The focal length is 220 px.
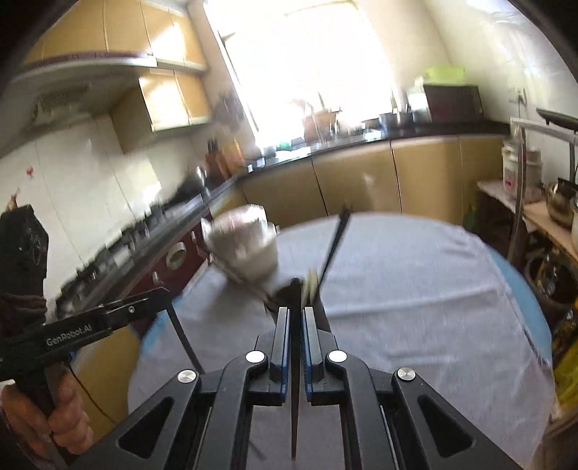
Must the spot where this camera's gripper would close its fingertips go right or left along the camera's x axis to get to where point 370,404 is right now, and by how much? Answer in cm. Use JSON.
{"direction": "right", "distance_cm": 2.3}

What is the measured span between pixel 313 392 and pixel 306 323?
42mm

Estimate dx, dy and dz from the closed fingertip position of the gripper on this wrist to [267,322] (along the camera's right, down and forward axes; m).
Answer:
(-0.052, 0.097, 0.295)

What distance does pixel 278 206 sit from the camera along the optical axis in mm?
1249

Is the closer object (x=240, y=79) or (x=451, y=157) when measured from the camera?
(x=451, y=157)

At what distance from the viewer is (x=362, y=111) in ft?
4.513

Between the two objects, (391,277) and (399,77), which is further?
(399,77)

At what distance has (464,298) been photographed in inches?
11.67

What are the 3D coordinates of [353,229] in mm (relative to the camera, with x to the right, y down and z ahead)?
(174, -72, 620)

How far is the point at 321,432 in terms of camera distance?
0.714ft

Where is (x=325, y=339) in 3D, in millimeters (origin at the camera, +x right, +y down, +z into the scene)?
(14, 38, 94)

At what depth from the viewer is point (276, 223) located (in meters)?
1.310

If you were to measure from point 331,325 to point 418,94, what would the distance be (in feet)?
4.736

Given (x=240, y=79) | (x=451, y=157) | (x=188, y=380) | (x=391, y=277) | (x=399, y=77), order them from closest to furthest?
(x=188, y=380), (x=391, y=277), (x=451, y=157), (x=399, y=77), (x=240, y=79)

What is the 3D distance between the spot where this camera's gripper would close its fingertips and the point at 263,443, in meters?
0.243

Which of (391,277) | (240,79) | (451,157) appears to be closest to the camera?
(391,277)

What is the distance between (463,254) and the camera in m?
0.377

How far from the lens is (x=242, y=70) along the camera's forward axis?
1295 mm

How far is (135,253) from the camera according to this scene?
57.8 cm

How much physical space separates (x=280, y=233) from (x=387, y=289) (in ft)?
1.459

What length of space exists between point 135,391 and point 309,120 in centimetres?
171.4

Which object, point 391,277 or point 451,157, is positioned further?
point 451,157

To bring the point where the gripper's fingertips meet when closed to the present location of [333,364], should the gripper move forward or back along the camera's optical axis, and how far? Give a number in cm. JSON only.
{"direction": "back", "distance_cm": 5.3}

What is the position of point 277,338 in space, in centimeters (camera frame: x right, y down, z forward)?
(-0.7, 3.6, 9.2)

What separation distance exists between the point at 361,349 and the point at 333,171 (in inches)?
38.30

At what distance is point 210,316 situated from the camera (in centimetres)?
49.4

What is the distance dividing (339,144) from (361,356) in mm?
1028
